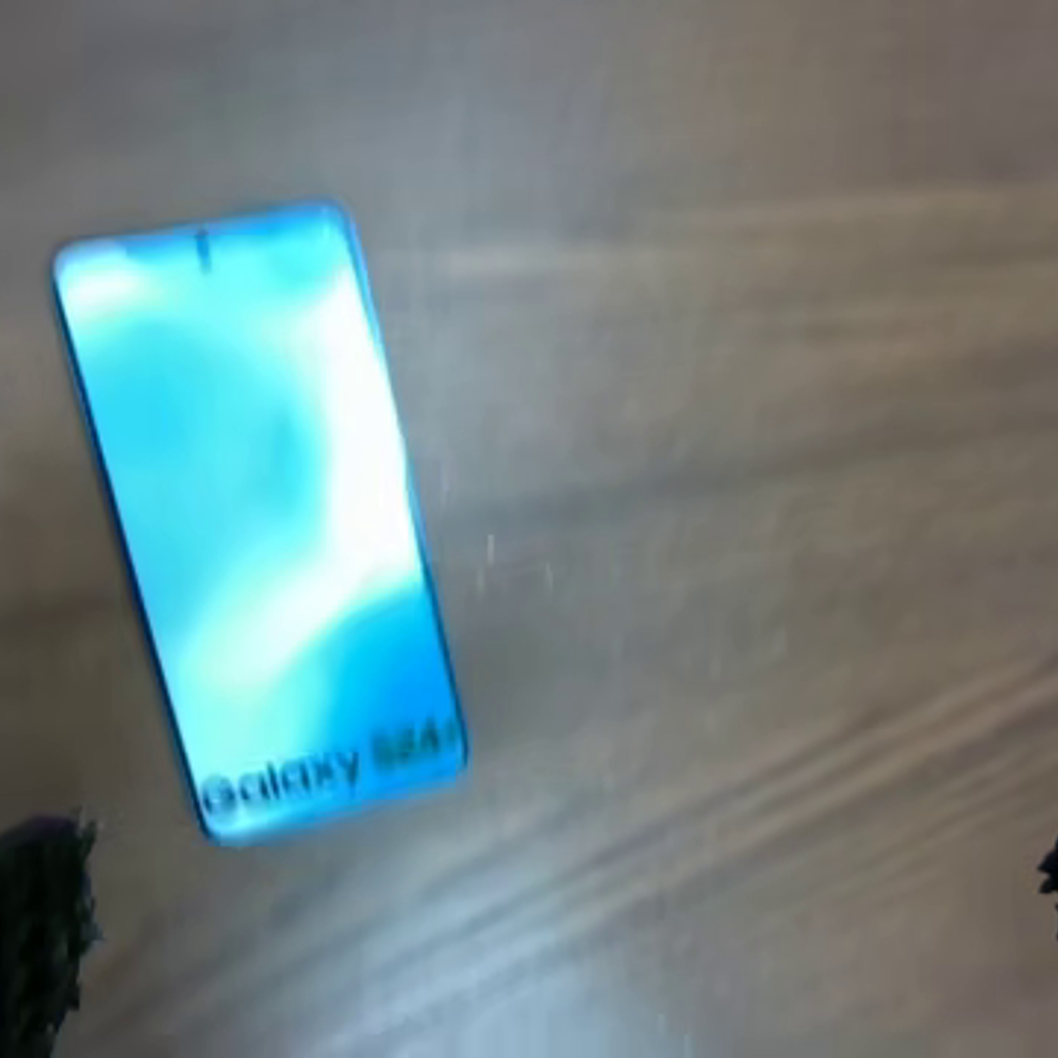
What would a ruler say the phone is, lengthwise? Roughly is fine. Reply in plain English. Estimated 16 centimetres.
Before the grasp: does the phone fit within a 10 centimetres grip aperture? yes
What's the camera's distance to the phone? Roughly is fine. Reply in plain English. It's roughly 25 centimetres from the lens.
